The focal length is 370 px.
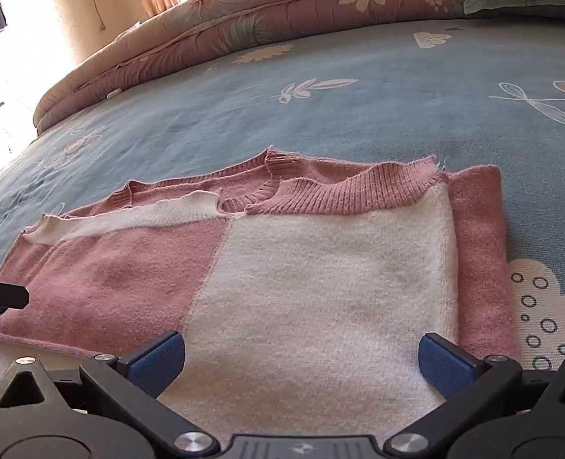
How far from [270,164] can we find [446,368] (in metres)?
0.207

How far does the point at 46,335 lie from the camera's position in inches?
7.74

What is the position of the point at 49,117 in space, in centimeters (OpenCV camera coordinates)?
(-95.3, -46.9, 122.6)

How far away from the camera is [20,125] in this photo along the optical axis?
162.2 centimetres

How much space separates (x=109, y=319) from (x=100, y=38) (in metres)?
2.733

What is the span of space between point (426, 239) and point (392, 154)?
0.130 meters

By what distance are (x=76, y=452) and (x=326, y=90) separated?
46.0 cm

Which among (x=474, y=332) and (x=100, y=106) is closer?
(x=474, y=332)

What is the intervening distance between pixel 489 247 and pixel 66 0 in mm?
2780

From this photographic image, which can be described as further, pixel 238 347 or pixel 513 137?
pixel 513 137

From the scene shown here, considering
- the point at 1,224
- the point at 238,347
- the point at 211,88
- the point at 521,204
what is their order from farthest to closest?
the point at 211,88 > the point at 1,224 > the point at 521,204 > the point at 238,347

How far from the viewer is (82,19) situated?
1964mm

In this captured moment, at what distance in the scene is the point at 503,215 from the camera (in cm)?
17.5

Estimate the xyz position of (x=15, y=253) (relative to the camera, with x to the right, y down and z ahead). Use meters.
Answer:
(-0.289, 0.021, 0.318)

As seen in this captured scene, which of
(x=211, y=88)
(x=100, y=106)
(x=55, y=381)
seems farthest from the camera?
(x=100, y=106)

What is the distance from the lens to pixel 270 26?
2.741 ft

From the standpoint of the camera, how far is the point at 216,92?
0.600 m

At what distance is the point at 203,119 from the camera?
503 millimetres

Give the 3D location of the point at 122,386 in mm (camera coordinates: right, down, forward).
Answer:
(-38, 36, 74)

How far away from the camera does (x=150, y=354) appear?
10.8cm

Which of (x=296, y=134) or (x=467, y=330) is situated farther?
(x=296, y=134)

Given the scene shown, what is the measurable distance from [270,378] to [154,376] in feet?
0.166

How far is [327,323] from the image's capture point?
0.151 meters
